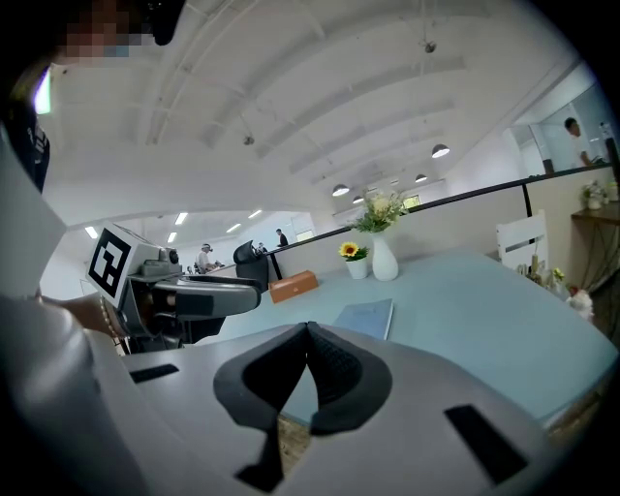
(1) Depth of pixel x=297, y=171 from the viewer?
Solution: 436 cm
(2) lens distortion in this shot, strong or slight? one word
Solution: Strong
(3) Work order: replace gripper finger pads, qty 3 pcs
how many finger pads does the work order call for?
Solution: 3 pcs
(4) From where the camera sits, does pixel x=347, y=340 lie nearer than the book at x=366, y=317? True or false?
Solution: true
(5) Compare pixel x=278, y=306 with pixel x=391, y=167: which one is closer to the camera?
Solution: pixel x=278, y=306
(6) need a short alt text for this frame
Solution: Gripper view of a pale blue table in a bright open room
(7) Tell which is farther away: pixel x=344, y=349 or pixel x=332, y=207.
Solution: pixel x=332, y=207
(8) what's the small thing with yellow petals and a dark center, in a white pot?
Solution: It's a sunflower, real or artificial.
